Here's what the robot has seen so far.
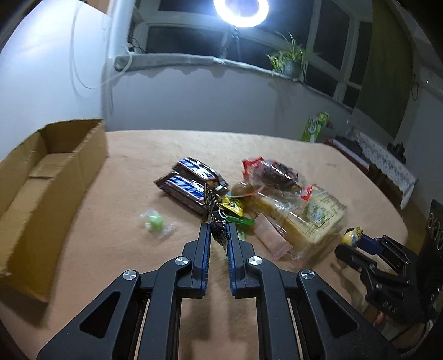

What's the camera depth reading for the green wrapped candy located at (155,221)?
5.9 in

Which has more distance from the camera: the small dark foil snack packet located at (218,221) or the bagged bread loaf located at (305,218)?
the bagged bread loaf

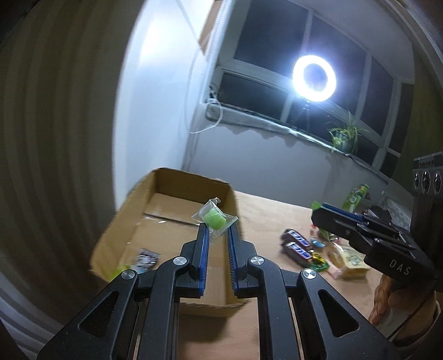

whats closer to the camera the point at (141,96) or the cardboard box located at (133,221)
the point at (141,96)

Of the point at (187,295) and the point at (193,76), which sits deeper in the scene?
the point at (193,76)

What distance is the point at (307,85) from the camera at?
27.9 in

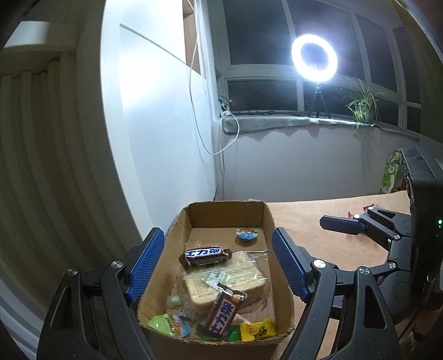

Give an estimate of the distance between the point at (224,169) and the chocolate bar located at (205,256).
25.2 in

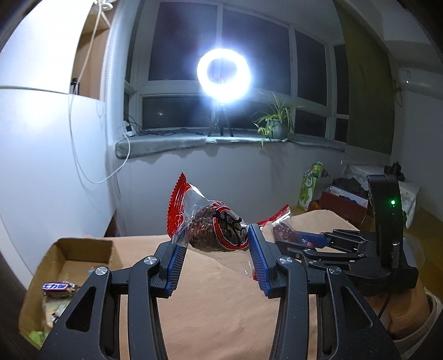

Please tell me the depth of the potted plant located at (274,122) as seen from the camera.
31.5 in

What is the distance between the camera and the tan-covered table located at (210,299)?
9.5 in

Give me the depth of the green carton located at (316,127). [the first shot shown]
33.8 in

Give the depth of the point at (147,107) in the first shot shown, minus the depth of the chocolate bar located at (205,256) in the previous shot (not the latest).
16.3 in

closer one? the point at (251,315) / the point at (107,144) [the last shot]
the point at (251,315)

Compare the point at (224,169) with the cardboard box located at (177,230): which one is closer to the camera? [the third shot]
the cardboard box located at (177,230)

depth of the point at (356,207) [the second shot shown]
33.8 in

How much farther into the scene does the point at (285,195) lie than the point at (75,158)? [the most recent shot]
25.8 in

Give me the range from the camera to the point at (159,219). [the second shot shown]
11.2 in

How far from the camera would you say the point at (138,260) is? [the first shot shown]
4.9 in

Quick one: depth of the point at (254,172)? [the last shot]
34.8 in

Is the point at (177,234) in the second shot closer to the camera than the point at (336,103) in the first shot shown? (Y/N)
Y

